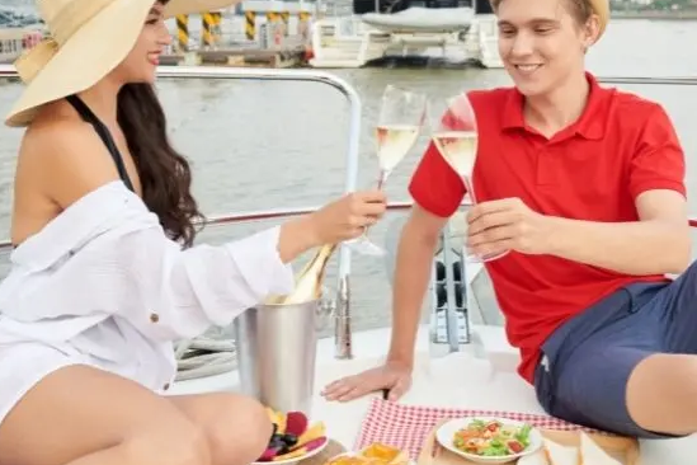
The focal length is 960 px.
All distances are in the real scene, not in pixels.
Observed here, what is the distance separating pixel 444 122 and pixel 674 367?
55cm

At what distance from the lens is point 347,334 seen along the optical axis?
242 cm

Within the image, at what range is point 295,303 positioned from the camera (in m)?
1.90

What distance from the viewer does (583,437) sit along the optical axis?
168 cm

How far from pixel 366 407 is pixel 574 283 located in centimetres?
52

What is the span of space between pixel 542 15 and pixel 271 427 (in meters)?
0.95

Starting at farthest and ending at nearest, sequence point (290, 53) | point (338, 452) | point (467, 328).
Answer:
point (290, 53) → point (467, 328) → point (338, 452)

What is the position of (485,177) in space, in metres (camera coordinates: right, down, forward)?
(0.30, -0.12, 2.05)

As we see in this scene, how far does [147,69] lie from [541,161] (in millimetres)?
803

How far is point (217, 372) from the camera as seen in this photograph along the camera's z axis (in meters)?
2.37

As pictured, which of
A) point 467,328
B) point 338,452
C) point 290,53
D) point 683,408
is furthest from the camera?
point 290,53

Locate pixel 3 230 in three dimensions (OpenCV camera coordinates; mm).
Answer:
(-3705, -22, 10931)

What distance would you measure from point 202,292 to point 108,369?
24 centimetres

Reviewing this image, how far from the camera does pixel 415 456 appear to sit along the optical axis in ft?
5.86

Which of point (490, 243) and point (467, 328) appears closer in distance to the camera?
point (490, 243)

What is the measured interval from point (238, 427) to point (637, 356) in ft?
2.34

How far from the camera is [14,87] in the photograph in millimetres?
25469

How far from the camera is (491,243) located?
152 centimetres

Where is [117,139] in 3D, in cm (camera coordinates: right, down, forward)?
(-41, -17, 178)

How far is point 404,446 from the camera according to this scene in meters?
1.83

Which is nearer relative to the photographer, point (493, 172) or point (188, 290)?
point (188, 290)

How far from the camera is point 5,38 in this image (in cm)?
2952
